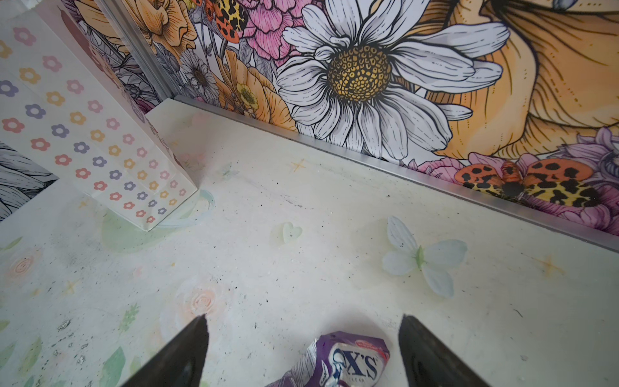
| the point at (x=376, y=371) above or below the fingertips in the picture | below |
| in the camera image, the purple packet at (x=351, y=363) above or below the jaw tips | below |
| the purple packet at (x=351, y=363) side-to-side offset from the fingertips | 4.7 cm right |
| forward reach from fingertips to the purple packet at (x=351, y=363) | 5.6 cm |
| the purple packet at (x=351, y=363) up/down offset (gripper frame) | 12.7 cm down |
